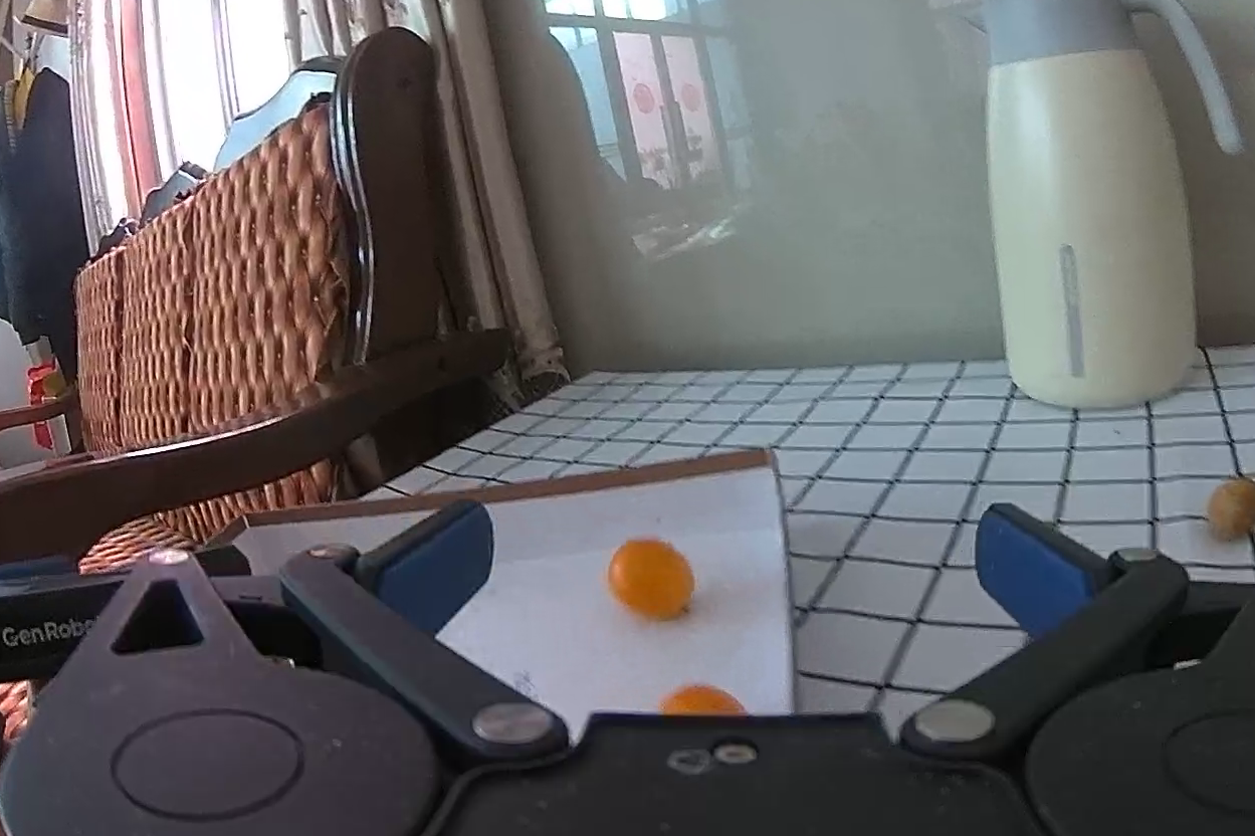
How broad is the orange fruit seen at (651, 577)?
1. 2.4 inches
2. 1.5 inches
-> 2
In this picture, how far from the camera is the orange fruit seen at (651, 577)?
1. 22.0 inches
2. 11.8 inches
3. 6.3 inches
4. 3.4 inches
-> 2
